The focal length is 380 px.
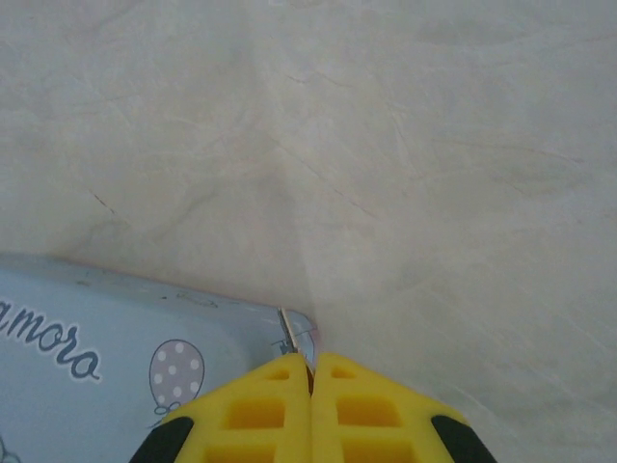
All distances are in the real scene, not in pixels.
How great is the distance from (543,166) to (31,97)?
0.277m

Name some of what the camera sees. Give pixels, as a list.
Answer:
- key (287, 331)

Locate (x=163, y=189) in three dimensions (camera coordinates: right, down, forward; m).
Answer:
(-0.071, -0.022, 0.192)

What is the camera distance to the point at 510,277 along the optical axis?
0.469ft

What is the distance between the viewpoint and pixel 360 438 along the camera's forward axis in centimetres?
5.9

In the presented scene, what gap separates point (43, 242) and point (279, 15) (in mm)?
176

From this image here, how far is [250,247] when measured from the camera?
174 millimetres

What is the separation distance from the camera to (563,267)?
0.454 feet

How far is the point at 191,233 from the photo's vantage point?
0.602 ft

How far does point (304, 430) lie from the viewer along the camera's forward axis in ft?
0.199

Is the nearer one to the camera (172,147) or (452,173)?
(452,173)

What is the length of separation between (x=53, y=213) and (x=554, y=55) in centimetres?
25.5

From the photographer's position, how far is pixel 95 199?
0.203 metres

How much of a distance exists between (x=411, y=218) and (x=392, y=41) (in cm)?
8.1

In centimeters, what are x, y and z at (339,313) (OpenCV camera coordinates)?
(1.5, 3.4, 15.9)

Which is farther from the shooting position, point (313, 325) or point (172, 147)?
point (172, 147)

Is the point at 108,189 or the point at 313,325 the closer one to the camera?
the point at 313,325

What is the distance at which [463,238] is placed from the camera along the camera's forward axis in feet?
0.490
